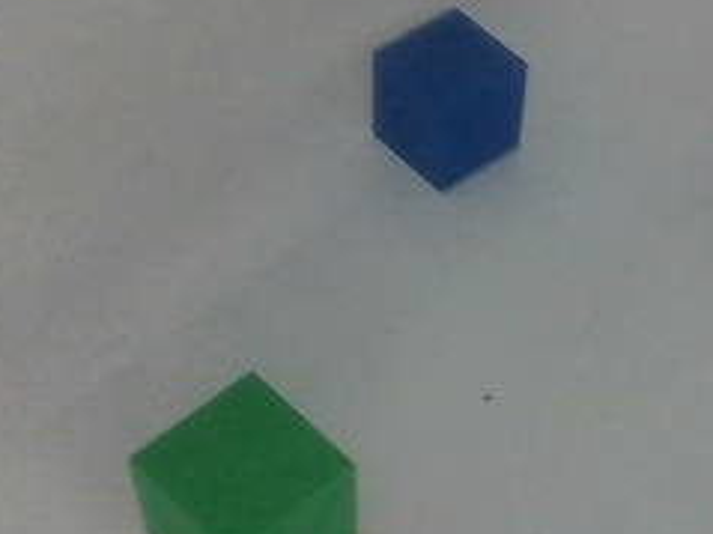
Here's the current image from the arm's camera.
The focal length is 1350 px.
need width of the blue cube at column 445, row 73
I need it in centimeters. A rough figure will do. ~8cm
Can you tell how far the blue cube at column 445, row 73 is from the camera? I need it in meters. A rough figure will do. ~0.59m
